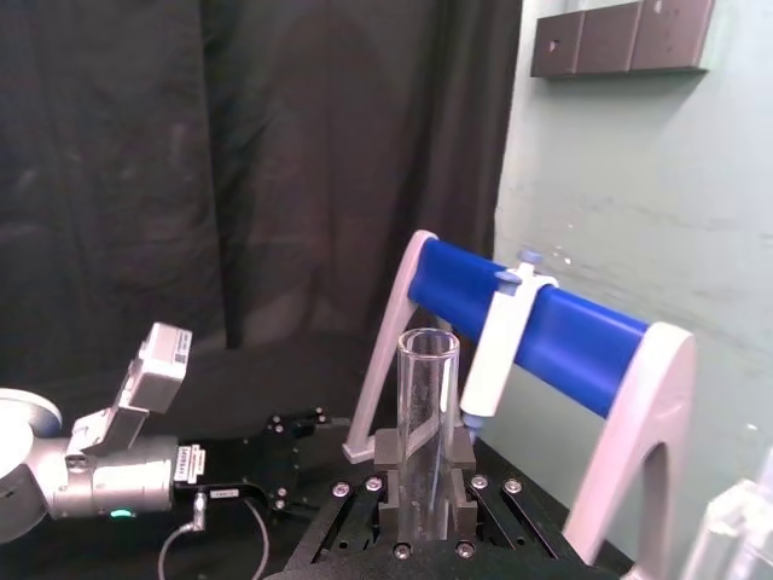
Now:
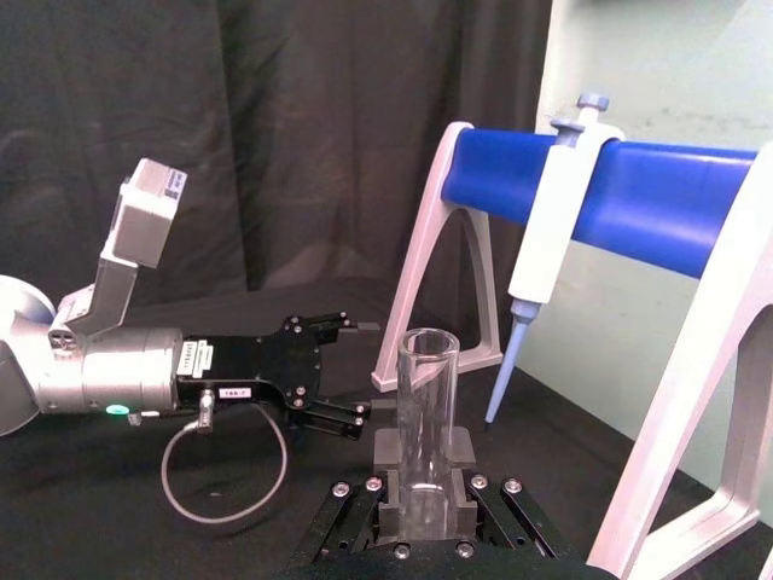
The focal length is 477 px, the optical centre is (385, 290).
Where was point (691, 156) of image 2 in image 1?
[603, 317]
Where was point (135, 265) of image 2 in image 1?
[147, 410]
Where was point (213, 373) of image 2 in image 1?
[205, 478]
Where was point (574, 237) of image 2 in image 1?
[516, 362]
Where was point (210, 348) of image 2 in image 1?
[203, 452]
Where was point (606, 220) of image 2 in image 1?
[540, 353]
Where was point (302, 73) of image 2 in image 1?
[283, 151]
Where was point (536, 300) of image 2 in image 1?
[483, 415]
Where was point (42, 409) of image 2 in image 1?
[54, 516]
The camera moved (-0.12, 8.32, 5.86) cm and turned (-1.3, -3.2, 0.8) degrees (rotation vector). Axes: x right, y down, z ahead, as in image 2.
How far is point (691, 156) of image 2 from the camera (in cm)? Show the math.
Match in image 1: (603, 317)
Lens distortion: small
With the camera's turn undone = (603, 317) rotated by (1.3, 3.2, -0.8) degrees = (636, 303)
Parallax in y = 303 - 156 = 147 px
Pixels from centre = 303 - 290 = 13 px
Depth = (focal length · move down - pixels from centre · move ahead) / parallax = (477 · 8.32 - 13 · 5.86) / 147 = (3968.64 - 76.18) / 147 = 3892.46 / 147 = 26.5 cm
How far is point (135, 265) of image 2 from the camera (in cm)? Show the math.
Match in image 1: (147, 410)
Lens distortion: small
With the camera's turn undone = (147, 410) rotated by (1.3, 3.2, -0.8) degrees = (182, 399)
Parallax in y = 399 - 265 = 134 px
Pixels from centre = 399 - 290 = 109 px
Depth = (focal length · move down - pixels from centre · move ahead) / parallax = (477 · 8.32 - 109 · 5.86) / 134 = (3968.64 - 638.74) / 134 = 3329.9 / 134 = 24.9 cm
